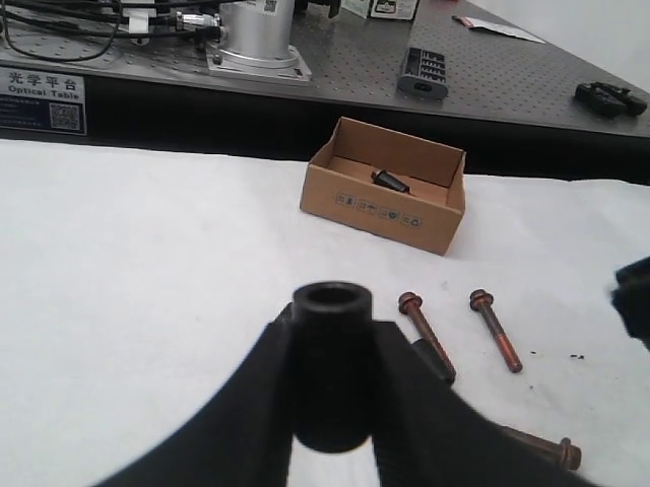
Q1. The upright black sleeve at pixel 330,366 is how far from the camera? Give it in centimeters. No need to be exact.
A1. 10 cm.

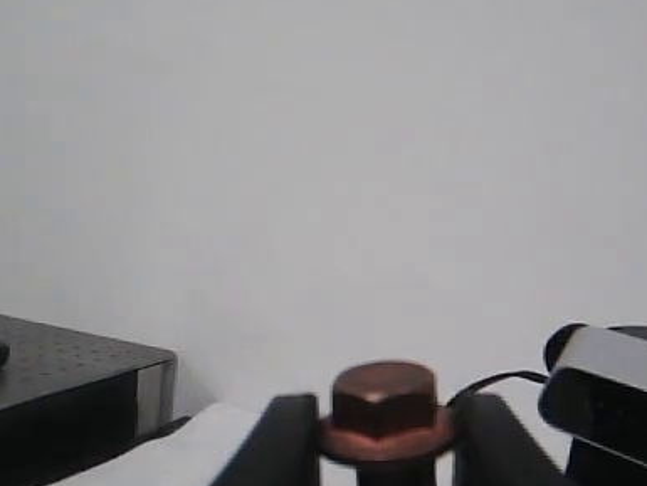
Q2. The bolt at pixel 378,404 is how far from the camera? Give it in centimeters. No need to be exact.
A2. 11 cm.

